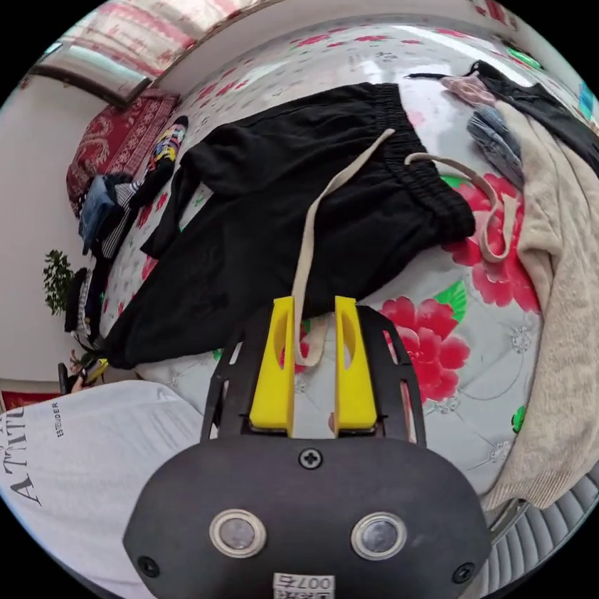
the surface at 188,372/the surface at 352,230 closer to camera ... The surface at 352,230
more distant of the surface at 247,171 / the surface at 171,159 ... The surface at 171,159
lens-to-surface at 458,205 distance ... 17.0 cm
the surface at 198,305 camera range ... 35.3 cm
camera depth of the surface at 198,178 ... 44.5 cm
